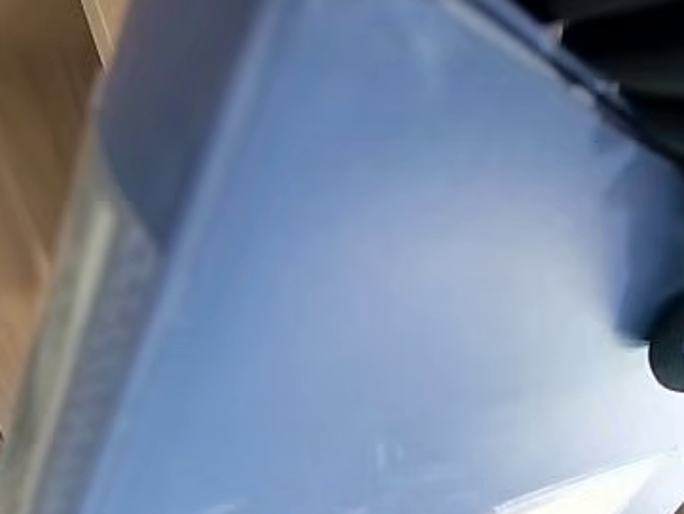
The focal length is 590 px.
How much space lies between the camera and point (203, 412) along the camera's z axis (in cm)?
7.1

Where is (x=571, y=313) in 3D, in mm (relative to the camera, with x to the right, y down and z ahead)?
(39, 9, 96)

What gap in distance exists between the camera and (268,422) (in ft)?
0.247

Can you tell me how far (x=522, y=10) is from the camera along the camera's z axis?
6.6 centimetres

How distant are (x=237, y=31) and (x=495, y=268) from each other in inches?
1.67

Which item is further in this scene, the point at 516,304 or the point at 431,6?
the point at 516,304

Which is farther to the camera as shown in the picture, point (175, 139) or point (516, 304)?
point (516, 304)

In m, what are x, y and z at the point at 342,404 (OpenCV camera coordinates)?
(0.000, 0.020, 0.079)

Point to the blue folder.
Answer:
(340, 406)

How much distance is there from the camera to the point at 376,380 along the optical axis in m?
0.080

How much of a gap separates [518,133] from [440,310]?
0.025 meters

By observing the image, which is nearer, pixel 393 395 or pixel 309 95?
pixel 309 95

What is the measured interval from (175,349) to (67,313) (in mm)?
13

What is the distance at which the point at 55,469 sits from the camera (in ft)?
0.234

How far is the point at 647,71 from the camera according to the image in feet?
0.202

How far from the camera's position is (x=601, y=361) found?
0.111 metres

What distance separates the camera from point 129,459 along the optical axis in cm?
6.9

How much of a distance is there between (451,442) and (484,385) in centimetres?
1.3
